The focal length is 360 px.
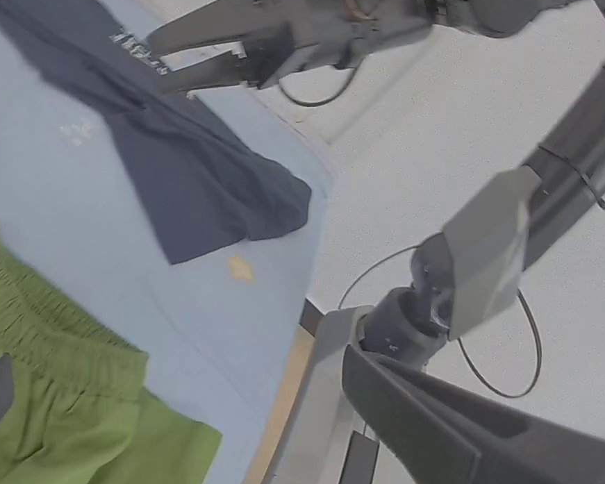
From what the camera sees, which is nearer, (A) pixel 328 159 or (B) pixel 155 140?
(B) pixel 155 140

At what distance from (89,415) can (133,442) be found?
0.067 m

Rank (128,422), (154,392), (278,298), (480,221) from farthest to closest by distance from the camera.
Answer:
(278,298) > (480,221) > (154,392) > (128,422)

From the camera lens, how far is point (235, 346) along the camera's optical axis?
1.137ft

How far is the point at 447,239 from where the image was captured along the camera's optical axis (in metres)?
0.355

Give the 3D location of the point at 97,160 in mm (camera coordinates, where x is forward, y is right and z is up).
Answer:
(327, -211, 83)

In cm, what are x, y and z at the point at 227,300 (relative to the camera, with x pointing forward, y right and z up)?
(36.8, -7.4, -6.1)

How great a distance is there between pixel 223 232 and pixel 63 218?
185mm

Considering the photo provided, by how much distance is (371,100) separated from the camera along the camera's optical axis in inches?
28.47

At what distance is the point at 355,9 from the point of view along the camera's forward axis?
0.651 feet

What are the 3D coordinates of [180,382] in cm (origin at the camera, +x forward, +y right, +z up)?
(28.4, -9.4, -12.0)

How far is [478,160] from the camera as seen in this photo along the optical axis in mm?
763

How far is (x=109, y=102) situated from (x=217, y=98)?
249 millimetres

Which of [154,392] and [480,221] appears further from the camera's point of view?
[480,221]

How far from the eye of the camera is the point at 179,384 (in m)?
0.281

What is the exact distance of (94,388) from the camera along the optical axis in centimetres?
17.4

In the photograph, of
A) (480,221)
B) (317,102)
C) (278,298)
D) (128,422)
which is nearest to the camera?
(128,422)

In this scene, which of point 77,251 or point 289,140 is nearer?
point 77,251

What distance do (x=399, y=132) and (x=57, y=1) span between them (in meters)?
0.695

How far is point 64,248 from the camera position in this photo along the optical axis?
0.839 feet

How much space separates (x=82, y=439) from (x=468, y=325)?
0.338m

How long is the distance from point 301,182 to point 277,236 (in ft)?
0.362

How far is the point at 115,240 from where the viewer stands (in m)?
0.300
